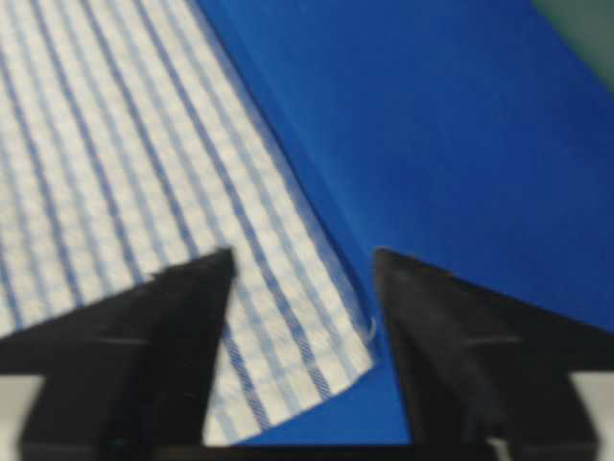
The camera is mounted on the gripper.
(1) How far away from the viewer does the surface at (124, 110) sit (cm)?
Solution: Roughly 32.8 cm
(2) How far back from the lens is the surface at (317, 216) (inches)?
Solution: Roughly 11.7 in
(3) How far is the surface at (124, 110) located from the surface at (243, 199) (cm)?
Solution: Roughly 8.5 cm
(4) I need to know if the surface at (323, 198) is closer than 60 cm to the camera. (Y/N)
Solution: Y
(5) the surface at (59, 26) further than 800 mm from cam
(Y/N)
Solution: N
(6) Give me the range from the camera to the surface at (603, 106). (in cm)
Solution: Roughly 31.8 cm
